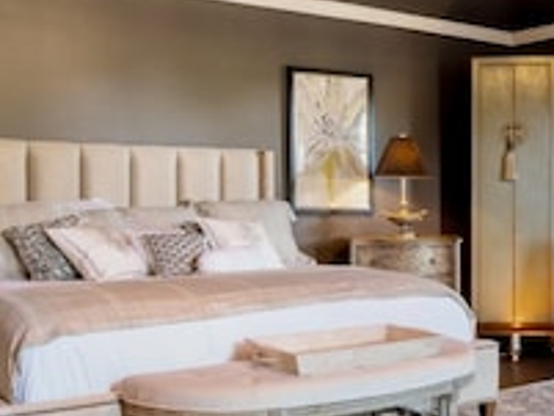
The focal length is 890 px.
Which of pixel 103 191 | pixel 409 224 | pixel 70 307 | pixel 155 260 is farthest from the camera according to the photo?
pixel 409 224

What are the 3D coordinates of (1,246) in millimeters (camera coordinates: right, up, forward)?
(-1232, -182, 4400)

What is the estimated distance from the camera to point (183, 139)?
18.5ft

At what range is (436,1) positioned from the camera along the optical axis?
6.34m

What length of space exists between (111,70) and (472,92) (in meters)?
2.57

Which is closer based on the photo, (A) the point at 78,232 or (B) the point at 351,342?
(B) the point at 351,342

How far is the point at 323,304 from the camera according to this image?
11.8ft

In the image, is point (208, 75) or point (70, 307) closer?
point (70, 307)

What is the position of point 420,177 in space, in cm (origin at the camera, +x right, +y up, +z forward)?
(102, 22, 625)

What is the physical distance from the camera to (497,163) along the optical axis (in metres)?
6.36

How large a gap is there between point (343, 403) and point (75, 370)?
89 cm

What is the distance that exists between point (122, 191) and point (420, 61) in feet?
8.22

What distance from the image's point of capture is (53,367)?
3038mm

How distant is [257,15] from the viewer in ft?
19.4

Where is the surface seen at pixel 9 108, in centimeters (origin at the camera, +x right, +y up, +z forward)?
(-139, 53, 515)

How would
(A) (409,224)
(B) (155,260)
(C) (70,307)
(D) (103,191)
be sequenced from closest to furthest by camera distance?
(C) (70,307)
(B) (155,260)
(D) (103,191)
(A) (409,224)

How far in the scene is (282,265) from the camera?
4.67m

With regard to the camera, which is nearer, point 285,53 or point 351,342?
point 351,342

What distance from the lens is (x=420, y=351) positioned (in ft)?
10.3

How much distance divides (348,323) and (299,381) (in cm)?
81

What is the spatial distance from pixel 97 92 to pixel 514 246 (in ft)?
9.92

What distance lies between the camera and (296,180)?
19.7ft

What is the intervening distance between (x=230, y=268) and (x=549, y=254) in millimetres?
3020
